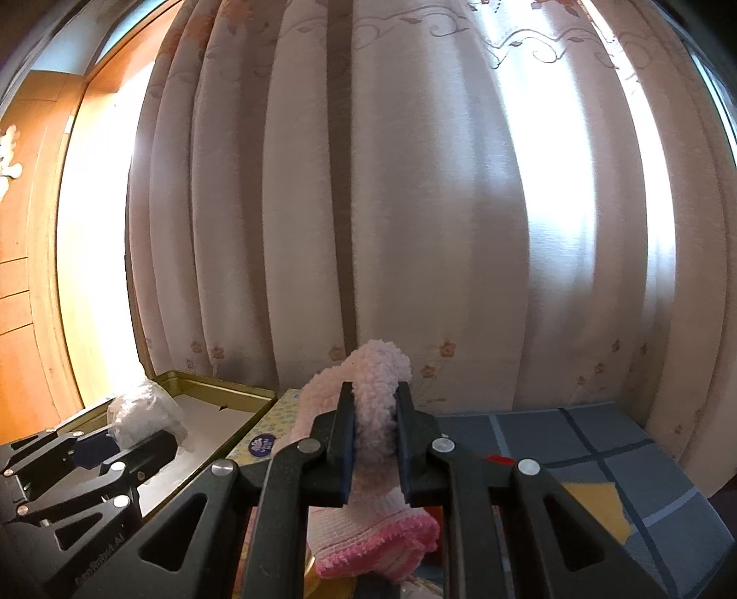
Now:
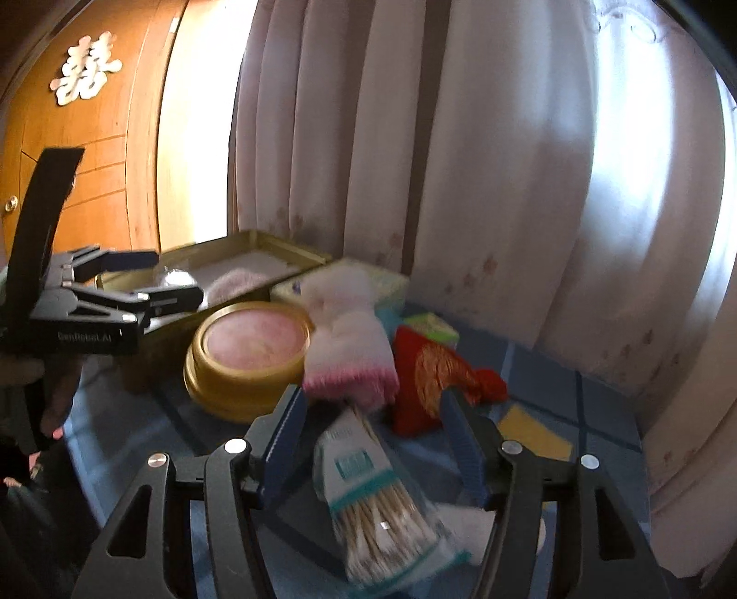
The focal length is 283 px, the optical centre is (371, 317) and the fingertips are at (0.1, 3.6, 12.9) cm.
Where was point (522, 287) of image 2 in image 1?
[486, 358]
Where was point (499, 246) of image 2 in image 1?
[453, 324]
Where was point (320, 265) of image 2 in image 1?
[269, 404]
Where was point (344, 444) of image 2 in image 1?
out of view
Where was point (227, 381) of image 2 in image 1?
out of view
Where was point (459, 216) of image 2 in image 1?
[402, 307]
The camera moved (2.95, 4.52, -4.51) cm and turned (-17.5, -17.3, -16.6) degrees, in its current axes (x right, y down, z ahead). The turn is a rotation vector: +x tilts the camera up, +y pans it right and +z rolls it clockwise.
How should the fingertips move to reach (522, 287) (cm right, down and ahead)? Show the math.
Same point in image 1: (486, 358)
Lens distortion: too large to triangulate
Depth ≈ 30.1 cm
Right of the camera ≈ 17.9 cm
Down from the camera ≈ -3.5 cm
From the fingertips = (right, down, depth) - fingertips = (17.9, -3.5, 30.1) - (0.1, 3.6, 12.9) = (17.8, -7.1, 17.2) cm
Between the fingers? no
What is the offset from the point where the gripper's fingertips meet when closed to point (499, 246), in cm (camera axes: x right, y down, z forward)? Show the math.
Same point in image 1: (453, 324)
Lens distortion: too large to triangulate
Depth ≈ 29.6 cm
Right of the camera ≈ 14.8 cm
Down from the camera ≈ -8.2 cm
From the fingertips = (right, down, depth) - fingertips = (14.8, -8.2, 29.6) - (0.1, 3.6, 12.9) = (14.7, -11.8, 16.7) cm
Between the fingers? no
